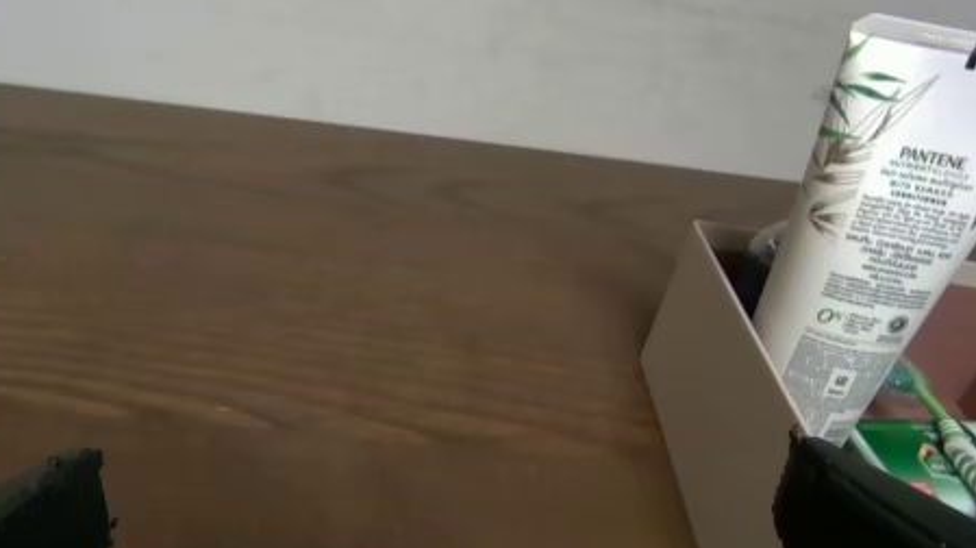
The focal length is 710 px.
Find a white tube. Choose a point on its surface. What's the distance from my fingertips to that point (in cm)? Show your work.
Where the fingertips would meet: pixel (423, 481), depth ≈ 9.5 cm
White tube: pixel (953, 98), depth ≈ 22.6 cm
Forward = object depth - fingertip depth = 22.6 - 9.5 = 13.1 cm
Right of the fingertips ≈ 17.0 cm
Down from the fingertips ≈ -7.7 cm
Total distance = √(forward² + right² + down²) = √(13.1² + 17.0² + (-7.7)²) = 22.8 cm
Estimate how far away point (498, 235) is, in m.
0.493
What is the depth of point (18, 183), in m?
0.460
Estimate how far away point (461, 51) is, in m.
0.585
